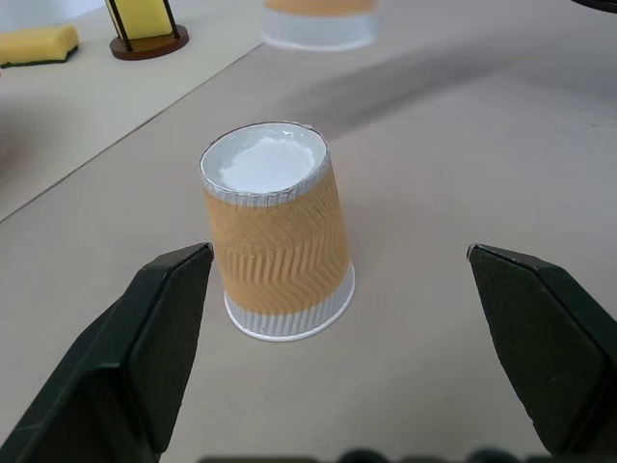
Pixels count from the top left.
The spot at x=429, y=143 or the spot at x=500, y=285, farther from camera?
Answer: The spot at x=429, y=143.
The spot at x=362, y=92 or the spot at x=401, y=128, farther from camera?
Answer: The spot at x=362, y=92.
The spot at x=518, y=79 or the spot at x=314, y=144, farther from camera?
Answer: The spot at x=518, y=79.
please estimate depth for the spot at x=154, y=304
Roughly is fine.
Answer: 7 cm.
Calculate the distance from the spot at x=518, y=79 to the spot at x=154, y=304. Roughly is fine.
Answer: 39 cm.
